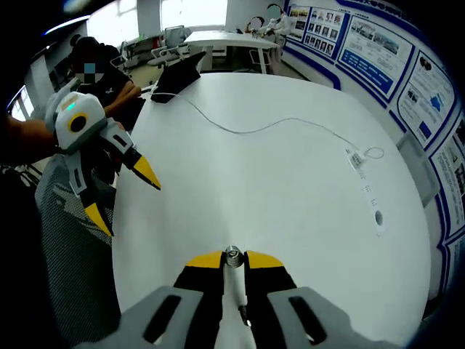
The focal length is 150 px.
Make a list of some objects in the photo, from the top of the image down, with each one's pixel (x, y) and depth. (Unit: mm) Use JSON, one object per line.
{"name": "gray office chair", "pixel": [267, 52], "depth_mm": 1561}
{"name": "black laptop", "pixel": [175, 78], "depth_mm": 387}
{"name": "white table", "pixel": [290, 192], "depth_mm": 274}

